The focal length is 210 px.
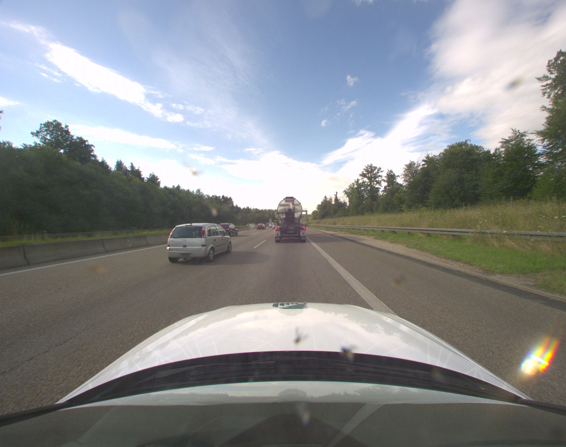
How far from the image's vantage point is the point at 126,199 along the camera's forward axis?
132 ft

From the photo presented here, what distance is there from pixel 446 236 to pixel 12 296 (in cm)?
1677

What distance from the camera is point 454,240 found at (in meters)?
10.6

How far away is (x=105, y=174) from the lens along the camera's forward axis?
4235 centimetres

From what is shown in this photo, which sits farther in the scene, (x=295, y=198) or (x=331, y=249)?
(x=295, y=198)

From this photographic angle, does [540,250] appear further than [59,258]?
No

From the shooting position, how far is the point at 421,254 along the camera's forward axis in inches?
357

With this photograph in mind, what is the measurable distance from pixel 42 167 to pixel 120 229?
49.6 feet

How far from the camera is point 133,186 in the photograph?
43.3m

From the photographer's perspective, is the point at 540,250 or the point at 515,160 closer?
the point at 540,250

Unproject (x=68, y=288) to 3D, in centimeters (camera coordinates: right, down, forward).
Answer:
(-542, 162, 526)

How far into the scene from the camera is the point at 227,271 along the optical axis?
6808mm

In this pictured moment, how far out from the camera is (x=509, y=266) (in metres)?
5.80

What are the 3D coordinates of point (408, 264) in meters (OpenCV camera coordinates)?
(4.19, 1.45, 7.28)

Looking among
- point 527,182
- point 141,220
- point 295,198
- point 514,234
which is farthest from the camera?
point 141,220

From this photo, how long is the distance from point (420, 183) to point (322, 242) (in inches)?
2149

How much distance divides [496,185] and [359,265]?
139ft

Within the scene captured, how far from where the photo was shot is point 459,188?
45469mm

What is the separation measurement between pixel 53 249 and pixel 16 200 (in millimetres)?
30668

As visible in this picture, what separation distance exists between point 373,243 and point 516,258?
7874mm

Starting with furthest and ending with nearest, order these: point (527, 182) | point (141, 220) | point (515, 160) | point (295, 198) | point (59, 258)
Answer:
1. point (141, 220)
2. point (515, 160)
3. point (527, 182)
4. point (295, 198)
5. point (59, 258)

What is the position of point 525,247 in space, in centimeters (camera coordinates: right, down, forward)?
(817, 85, 727)

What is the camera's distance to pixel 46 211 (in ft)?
97.6
